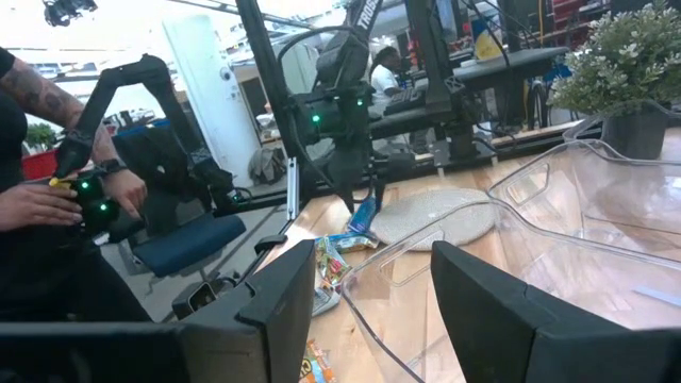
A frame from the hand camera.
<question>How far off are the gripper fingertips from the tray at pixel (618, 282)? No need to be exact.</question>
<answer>31 cm</answer>
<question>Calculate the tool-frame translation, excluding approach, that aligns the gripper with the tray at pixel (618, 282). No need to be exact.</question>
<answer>right by 23 cm / down by 12 cm</answer>
